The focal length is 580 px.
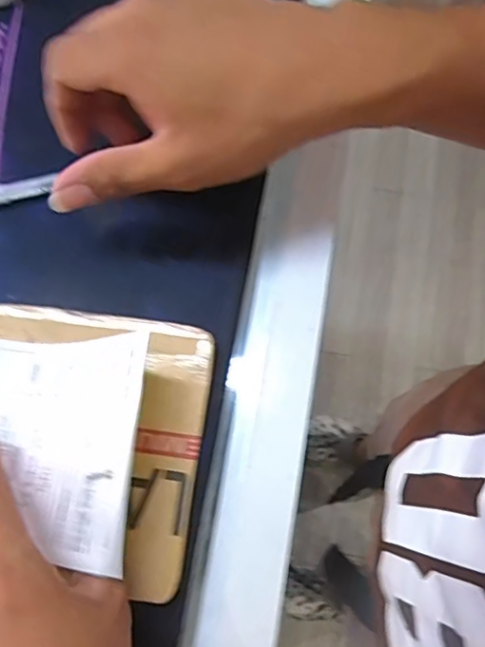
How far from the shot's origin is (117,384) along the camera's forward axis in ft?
0.856

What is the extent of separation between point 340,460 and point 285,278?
1.047m

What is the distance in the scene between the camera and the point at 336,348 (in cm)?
140.9

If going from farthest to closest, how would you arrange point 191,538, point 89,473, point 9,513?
1. point 191,538
2. point 89,473
3. point 9,513

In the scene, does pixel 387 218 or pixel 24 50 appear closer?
pixel 24 50

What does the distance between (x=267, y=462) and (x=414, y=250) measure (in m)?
1.336

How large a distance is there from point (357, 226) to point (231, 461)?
4.244 feet

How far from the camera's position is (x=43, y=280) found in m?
0.321

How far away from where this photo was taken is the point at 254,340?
12.52 inches

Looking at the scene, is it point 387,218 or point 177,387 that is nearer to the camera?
point 177,387

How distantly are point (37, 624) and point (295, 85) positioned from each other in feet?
0.766

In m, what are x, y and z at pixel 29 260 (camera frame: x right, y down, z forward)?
(-0.120, -0.035, 0.325)

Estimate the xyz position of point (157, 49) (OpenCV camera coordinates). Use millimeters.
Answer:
(-36, -113, 251)

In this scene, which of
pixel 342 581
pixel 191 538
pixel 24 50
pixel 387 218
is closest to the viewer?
pixel 191 538

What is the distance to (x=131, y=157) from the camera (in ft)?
0.891

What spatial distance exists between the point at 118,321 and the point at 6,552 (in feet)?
0.443

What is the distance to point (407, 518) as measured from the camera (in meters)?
0.358

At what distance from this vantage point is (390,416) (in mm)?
746

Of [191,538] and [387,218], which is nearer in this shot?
[191,538]

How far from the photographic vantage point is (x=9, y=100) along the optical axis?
1.176 feet

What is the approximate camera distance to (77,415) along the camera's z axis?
0.893 ft

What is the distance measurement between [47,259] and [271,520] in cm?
18.8

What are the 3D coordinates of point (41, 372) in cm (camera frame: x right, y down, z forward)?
(-10.4, 2.6, 29.5)
